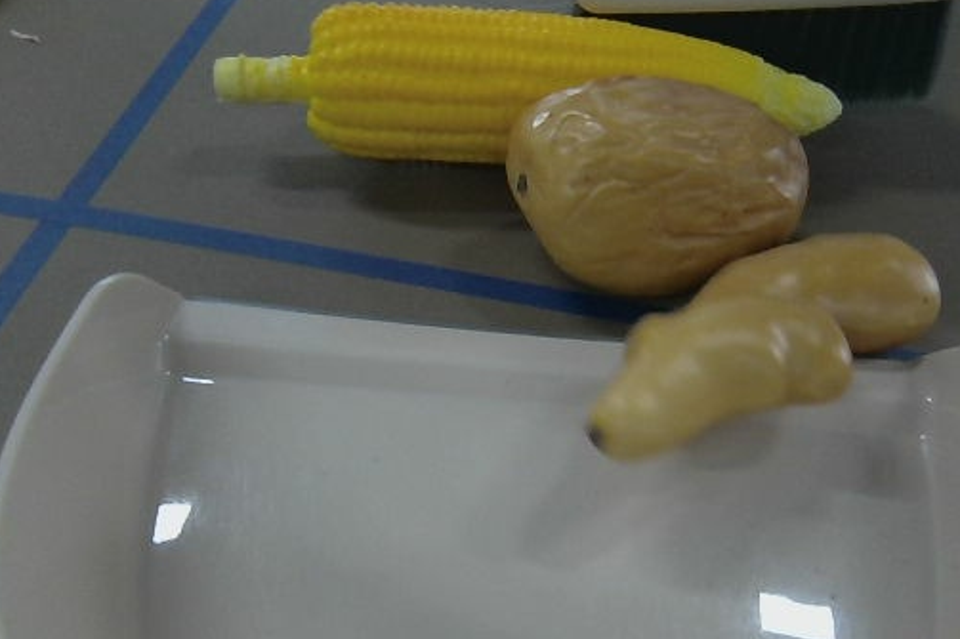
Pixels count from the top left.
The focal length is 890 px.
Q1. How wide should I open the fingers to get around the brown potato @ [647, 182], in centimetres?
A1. Looks like 8.9 cm.

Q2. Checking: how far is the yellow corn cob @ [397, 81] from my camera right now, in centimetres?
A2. Estimated at 27.7 cm.

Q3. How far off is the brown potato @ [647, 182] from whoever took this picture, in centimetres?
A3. About 25.5 cm from the camera.

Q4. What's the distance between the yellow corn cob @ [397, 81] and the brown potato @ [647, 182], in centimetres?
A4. Looks like 8.7 cm.

